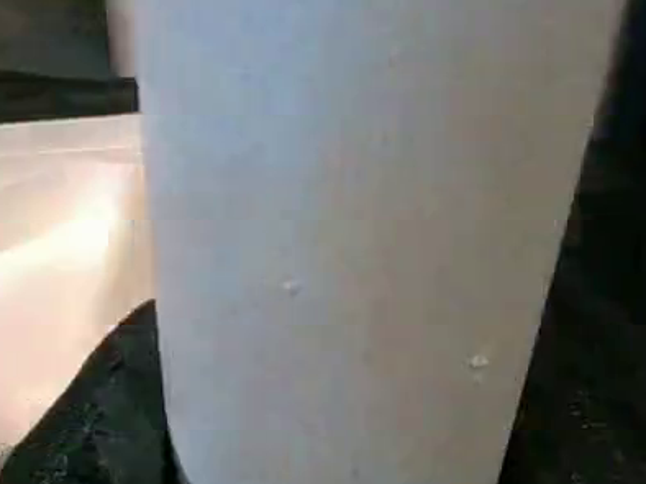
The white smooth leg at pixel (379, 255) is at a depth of 2.1 inches.
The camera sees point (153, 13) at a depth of 2.0 inches.
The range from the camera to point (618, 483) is 2.3 inches.
